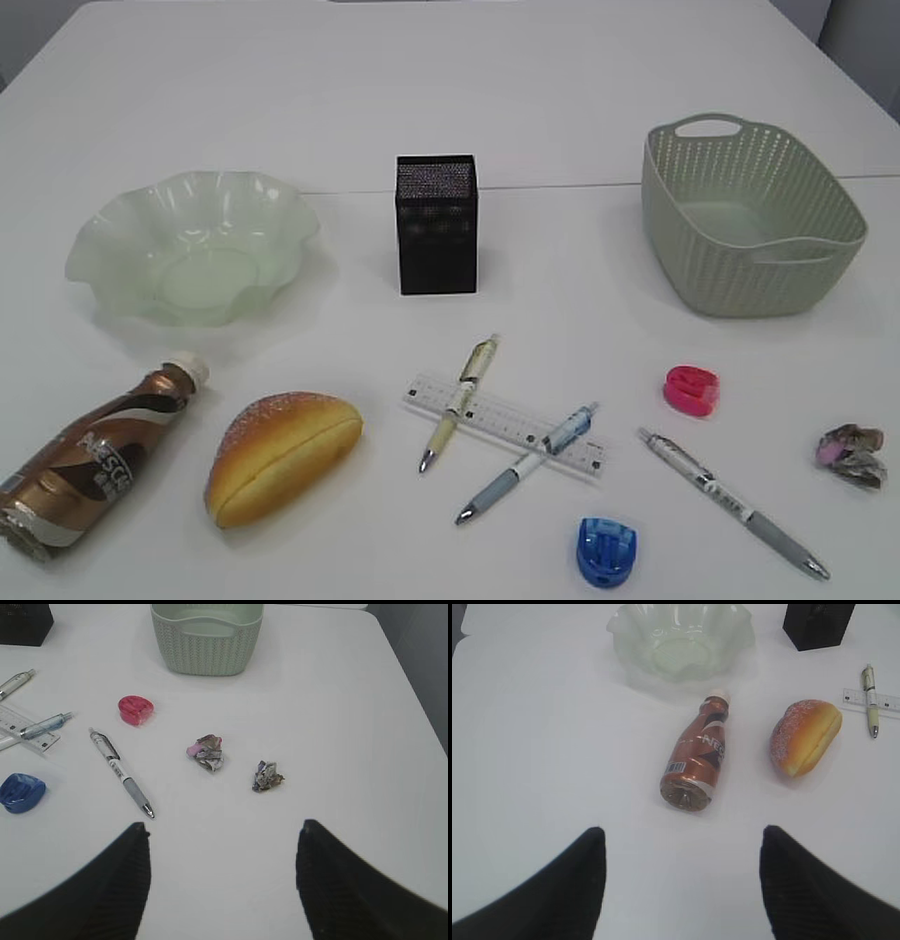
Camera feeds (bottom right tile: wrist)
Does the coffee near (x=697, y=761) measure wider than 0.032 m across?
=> Yes
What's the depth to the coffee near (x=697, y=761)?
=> 0.352 m
